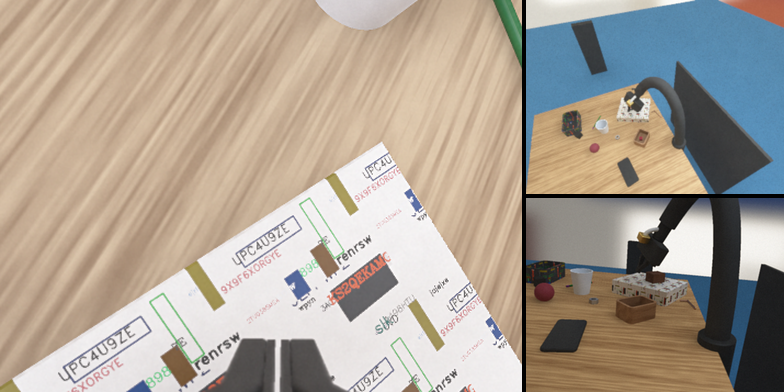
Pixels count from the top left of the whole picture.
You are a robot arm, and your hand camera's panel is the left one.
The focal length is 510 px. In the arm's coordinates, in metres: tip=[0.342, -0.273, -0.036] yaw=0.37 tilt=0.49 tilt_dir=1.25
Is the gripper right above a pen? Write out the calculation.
Pen: pixel (520, 44)
Going straight down, the gripper lands at: (235, 361)
Error right in the image ~ 0.162 m
Error up in the image ~ 0.163 m
Image right, in the arm's axes = (cos(yaw), sin(yaw)) = (cos(0.37), sin(0.37)) = (0.932, 0.362)
Image up, in the arm's axes = (-sin(yaw), cos(yaw)) = (-0.362, 0.932)
Move = error right * image right + error up * image up = 0.162 * (0.932, 0.362) + 0.163 * (-0.362, 0.932) = (0.092, 0.211) m
Target = tip + move = (0.342, -0.273) + (0.092, 0.211) = (0.434, -0.062) m
Length of the move = sqrt(0.092**2 + 0.211**2) = 0.230 m
Lined up (within 0.02 m)? 0.230 >= 0.02, so no
